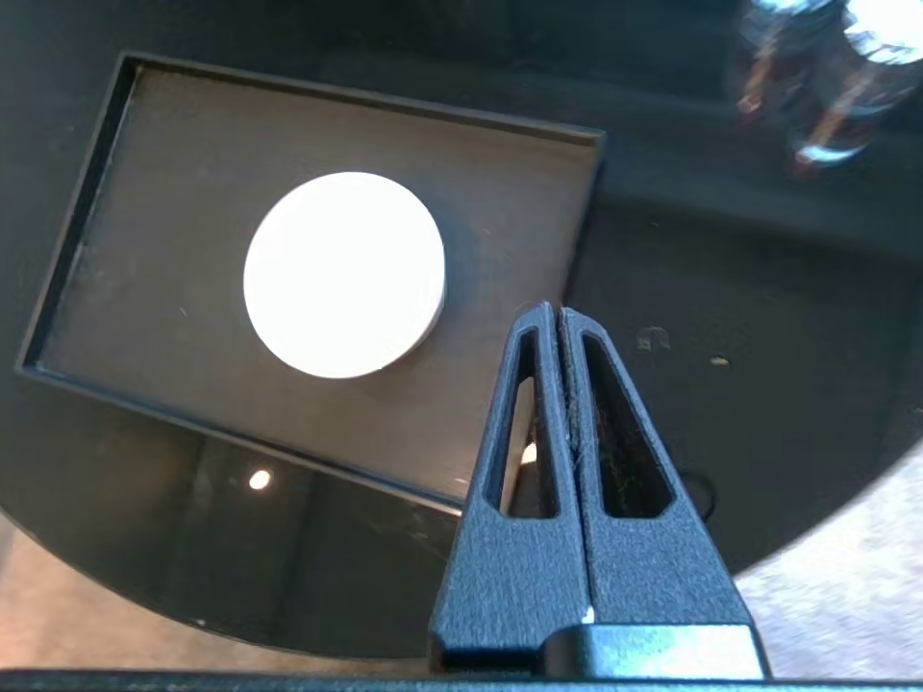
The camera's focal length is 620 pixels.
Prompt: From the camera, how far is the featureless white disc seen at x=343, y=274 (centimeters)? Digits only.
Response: 38.1

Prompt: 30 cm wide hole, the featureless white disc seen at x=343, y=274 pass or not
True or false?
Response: true

